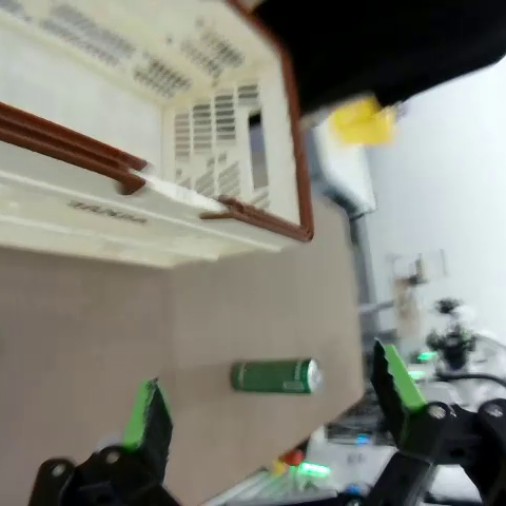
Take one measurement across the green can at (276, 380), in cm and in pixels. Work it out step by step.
True size ≈ 4.5 cm
Edges: (276, 361), (276, 392)
Size in the image = 392 - 361 = 31 px
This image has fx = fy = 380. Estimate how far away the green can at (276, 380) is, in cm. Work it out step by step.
Distance = focal length · true size / size in the image = 380 · 4.5 / 31 = 55.2 cm
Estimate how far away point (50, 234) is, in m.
0.294
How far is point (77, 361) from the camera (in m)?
0.356
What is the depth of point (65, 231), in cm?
29.0
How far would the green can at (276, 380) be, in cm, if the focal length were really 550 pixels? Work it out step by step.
Distance = focal length · true size / size in the image = 550 · 4.5 / 31 = 79.8 cm
